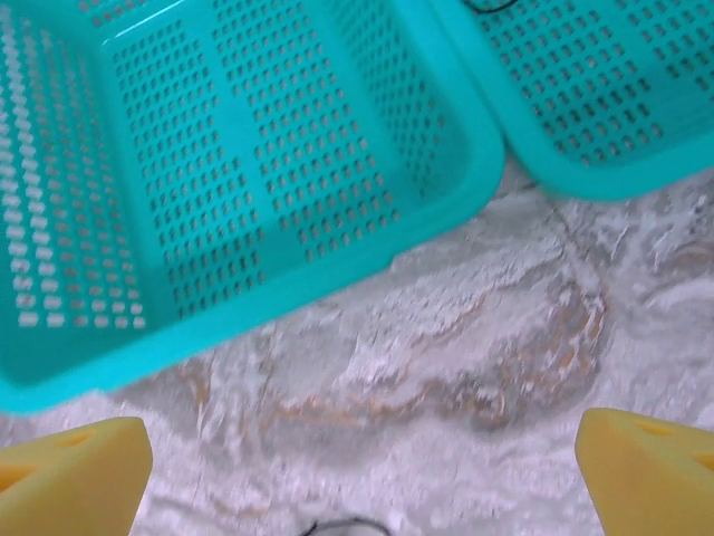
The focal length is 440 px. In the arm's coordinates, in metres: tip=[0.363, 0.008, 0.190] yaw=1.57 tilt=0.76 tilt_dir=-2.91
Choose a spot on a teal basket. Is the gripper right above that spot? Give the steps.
Teal basket: at (216, 162)
Going straight down, the gripper lands at: (427, 411)
Error right in the image ≈ -0.143 m
Error up in the image ≈ 0.177 m
Image right, in the arm's axes = (cos(yaw), sin(yaw)) = (cos(1.57), sin(1.57)) = (0.001, 1.000)
Image up, in the arm's axes = (-sin(yaw), cos(yaw)) = (-1.000, 0.001)
Move = error right · image right + error up · image up = -0.143 · (0.001, 1.000) + 0.177 · (-1.000, 0.001) = (-0.177, -0.143) m
Target = tip + move = (0.363, 0.008) + (-0.177, -0.143) = (0.186, -0.135) m
Distance to move = √((-0.177)² + (-0.143)²) = 0.228 m
Lined up (within 0.02 m)? 0.228 ≥ 0.02, so no
